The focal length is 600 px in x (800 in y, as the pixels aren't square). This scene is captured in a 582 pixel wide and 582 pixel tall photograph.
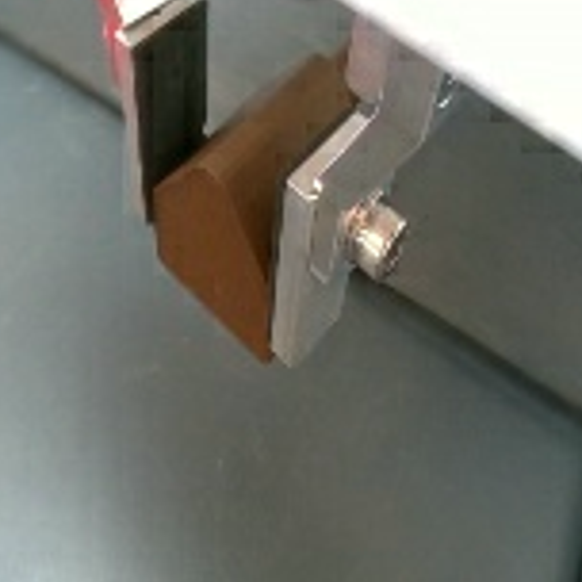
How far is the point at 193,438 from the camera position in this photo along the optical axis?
9.36 inches

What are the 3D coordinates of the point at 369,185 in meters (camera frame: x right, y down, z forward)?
(0.014, -0.014, 0.116)

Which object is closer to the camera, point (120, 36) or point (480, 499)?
point (120, 36)

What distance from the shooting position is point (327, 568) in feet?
0.72

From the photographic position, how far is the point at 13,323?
0.821ft

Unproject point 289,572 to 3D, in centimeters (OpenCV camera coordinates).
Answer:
(-0.1, 7.8, 21.7)

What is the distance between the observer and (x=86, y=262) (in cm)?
27.4

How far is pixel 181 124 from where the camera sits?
0.14 m

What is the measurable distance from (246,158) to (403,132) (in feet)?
0.11

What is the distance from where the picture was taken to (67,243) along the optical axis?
278 mm

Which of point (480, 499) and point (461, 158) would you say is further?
point (461, 158)

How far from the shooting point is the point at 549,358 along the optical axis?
0.883 feet

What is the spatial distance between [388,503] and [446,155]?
4.61 inches

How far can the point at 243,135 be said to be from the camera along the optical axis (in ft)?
0.43

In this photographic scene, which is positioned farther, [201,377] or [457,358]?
[457,358]

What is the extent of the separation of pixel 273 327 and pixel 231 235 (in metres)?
0.02

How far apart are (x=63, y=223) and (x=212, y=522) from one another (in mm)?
137

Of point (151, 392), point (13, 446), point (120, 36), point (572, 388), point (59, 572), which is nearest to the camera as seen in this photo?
point (120, 36)

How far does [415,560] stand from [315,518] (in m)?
0.04

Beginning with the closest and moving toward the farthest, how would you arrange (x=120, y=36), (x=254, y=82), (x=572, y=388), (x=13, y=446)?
(x=120, y=36) → (x=13, y=446) → (x=572, y=388) → (x=254, y=82)

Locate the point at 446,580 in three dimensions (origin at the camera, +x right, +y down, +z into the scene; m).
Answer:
(0.058, 0.081, 0.227)

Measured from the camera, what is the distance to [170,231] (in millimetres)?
144

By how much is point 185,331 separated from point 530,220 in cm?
15.0
